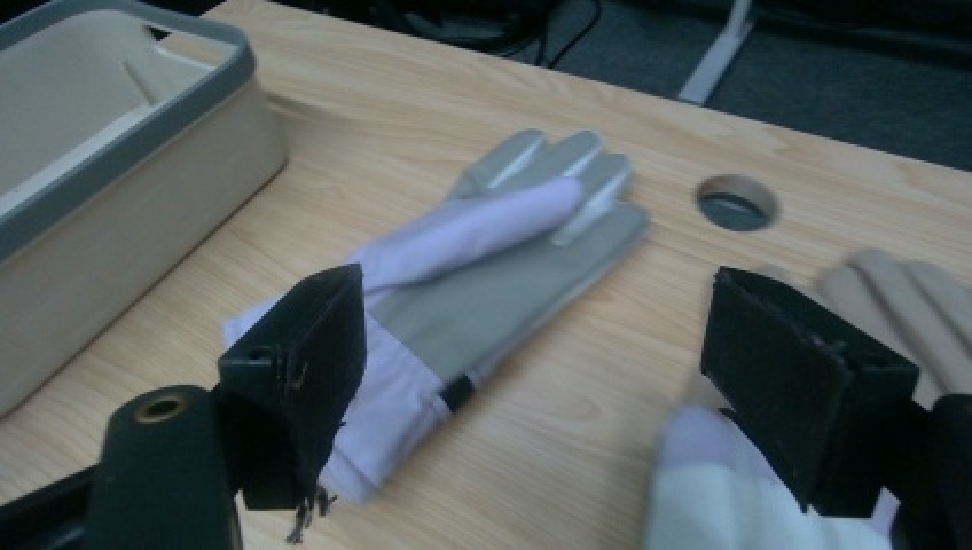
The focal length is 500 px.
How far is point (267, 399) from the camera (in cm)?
6.5
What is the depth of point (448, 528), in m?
0.21
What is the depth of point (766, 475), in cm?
17.3
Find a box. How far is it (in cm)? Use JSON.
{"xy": [143, 147], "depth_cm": 25.7}
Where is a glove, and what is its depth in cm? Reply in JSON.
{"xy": [473, 273], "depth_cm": 25.6}
